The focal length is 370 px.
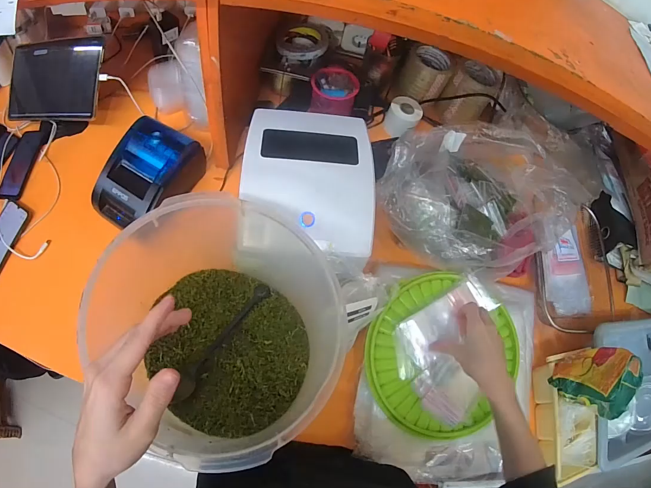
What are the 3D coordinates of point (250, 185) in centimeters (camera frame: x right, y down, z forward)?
(-9.2, -7.1, 43.8)

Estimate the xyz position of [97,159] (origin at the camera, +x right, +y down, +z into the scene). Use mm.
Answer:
(-445, -162, 601)

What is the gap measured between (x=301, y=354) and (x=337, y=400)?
0.122 metres

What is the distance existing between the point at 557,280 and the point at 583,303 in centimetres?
9.6

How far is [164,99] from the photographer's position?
0.619m

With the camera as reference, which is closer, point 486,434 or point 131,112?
point 486,434

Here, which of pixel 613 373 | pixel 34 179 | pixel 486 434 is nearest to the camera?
pixel 613 373

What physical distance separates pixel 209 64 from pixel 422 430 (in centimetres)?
57.1

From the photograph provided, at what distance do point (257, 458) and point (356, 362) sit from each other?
283mm

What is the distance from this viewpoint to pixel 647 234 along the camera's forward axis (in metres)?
0.520

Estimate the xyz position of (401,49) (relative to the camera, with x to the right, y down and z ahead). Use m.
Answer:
(0.152, -0.389, 0.646)

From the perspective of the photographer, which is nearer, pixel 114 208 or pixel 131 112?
pixel 114 208

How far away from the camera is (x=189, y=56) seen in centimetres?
48.5

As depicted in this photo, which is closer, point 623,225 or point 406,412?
point 406,412

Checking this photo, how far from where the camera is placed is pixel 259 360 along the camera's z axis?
1.407 feet

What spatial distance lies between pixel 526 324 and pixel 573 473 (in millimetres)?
299

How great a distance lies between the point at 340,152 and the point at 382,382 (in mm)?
317

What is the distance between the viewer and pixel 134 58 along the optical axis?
2.342 ft

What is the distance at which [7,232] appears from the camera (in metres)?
0.491

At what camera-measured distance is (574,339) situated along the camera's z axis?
0.596 m

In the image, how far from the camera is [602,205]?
0.666m

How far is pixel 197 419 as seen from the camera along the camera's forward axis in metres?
0.375

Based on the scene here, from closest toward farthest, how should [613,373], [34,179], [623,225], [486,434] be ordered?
[613,373] < [486,434] < [34,179] < [623,225]
